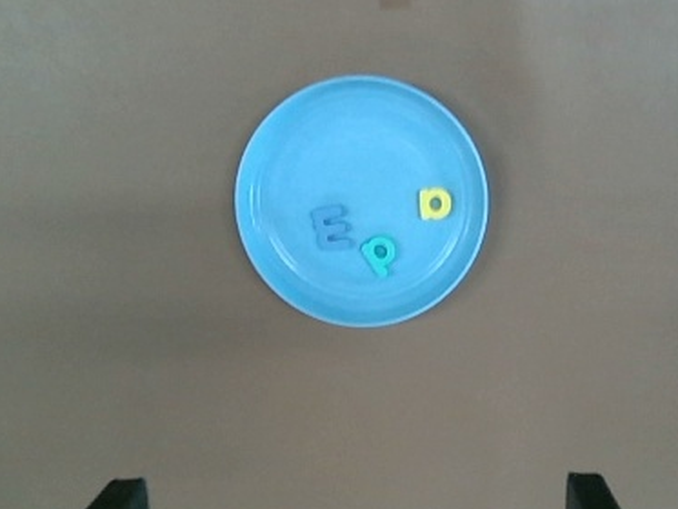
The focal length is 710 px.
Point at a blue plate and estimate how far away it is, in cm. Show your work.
Pixel: (360, 188)
Edges: (235, 201), (488, 201)
Size in pixels = 488 − 235 = 253 px
Actual size ≈ 19.7 cm
Distance = focal length × actual size ÷ size in pixels = 710 × 19.7 ÷ 253 = 55.3 cm
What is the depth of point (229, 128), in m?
0.56
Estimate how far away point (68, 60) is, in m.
0.56
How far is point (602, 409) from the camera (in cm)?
60.0
